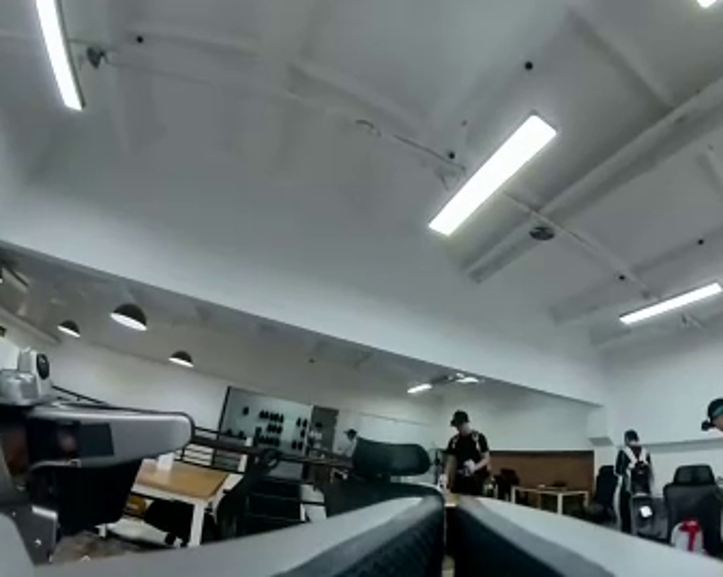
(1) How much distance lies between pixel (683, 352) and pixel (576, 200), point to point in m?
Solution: 2.99 m
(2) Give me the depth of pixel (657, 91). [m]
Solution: 1.59 m
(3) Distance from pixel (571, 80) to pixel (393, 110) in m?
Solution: 1.44 m
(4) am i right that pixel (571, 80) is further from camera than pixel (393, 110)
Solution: Nope
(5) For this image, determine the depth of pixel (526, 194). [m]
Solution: 2.92 m
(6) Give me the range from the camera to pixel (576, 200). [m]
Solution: 2.63 m
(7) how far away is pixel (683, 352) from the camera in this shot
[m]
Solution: 3.04 m
